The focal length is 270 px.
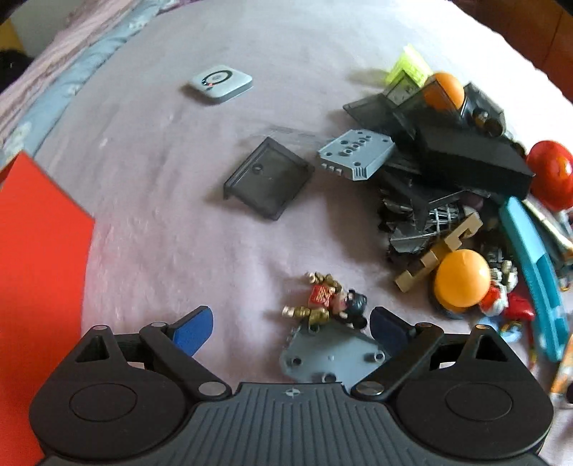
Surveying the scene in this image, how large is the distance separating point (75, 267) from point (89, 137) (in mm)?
256

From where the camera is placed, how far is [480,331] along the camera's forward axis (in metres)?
0.08

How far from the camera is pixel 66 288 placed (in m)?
0.17

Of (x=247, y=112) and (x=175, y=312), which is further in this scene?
(x=247, y=112)

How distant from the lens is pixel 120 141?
27.8cm

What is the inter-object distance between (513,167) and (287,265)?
0.18 metres

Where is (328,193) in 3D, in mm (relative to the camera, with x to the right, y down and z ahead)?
(29, -42, 211)

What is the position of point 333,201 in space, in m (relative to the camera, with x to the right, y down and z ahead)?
(0.032, -0.035, 0.207)

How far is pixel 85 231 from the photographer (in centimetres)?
20.5

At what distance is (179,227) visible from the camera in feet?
0.68

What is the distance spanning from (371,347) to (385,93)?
0.26 meters

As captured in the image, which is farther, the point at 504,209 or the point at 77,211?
the point at 77,211

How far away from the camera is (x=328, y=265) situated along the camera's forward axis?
0.605ft

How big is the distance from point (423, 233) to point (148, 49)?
2.378ft

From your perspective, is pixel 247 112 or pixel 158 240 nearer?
pixel 158 240

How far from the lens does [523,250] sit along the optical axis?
0.478 feet

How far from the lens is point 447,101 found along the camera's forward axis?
17.3cm

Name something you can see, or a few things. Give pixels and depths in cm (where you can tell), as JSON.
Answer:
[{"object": "smoky case", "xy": [269, 177], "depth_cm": 20.8}, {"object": "black box", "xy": [466, 151], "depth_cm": 14.9}, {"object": "red sheet", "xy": [36, 269]}, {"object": "grey plate", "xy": [330, 358], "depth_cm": 15.4}]
